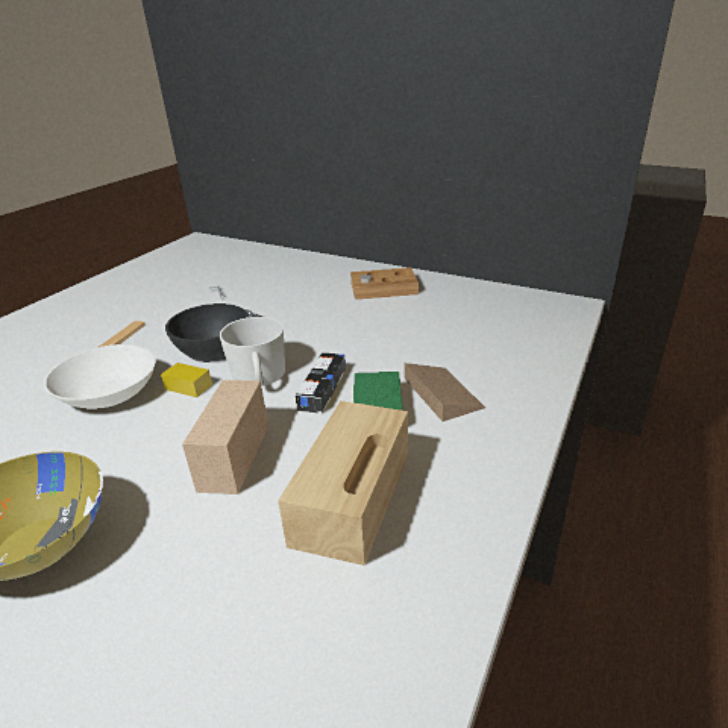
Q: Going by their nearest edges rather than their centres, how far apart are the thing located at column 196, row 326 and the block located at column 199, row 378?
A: about 2.8 cm
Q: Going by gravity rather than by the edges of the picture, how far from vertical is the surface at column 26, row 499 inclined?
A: about 41 degrees
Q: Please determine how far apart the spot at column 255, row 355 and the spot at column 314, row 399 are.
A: about 10.8 cm
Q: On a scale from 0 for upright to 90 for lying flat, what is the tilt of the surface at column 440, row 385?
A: about 68 degrees
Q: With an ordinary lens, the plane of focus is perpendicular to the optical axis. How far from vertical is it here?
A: about 32 degrees
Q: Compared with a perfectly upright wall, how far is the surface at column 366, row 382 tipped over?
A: about 90 degrees
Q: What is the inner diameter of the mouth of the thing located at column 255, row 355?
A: about 8.9 cm
